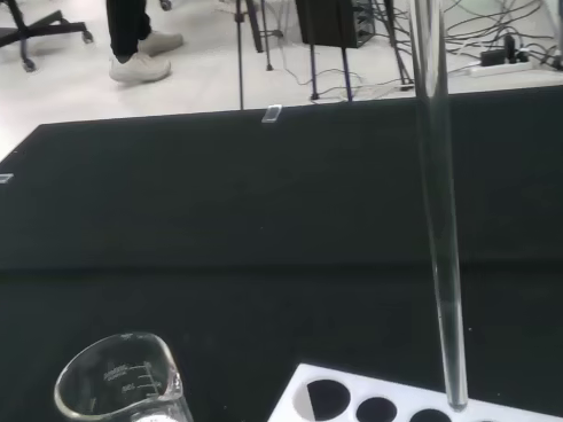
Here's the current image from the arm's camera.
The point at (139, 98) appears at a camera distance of 3.0 m.
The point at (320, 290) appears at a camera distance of 0.6 m.
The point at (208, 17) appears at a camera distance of 3.8 m.
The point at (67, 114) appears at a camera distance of 3.0 m.
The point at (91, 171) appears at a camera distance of 0.9 m.
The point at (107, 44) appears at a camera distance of 3.7 m.
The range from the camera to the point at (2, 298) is 0.7 m.
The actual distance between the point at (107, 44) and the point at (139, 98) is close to 0.9 m.
